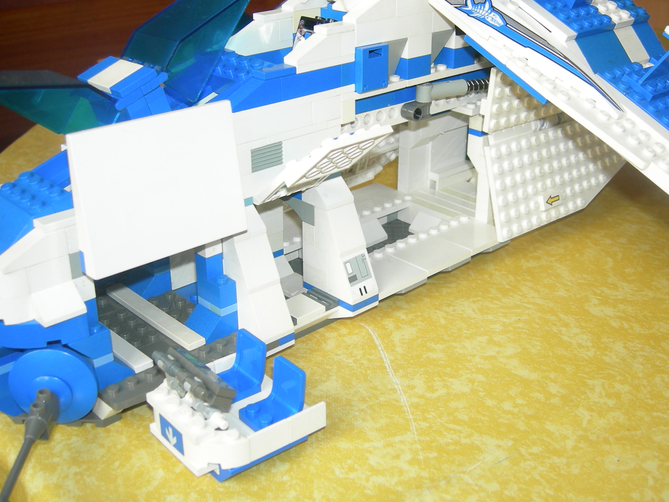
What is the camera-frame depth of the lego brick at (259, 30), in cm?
37.7
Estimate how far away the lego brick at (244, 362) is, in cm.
32.8
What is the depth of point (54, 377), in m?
0.31
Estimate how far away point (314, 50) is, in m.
0.35
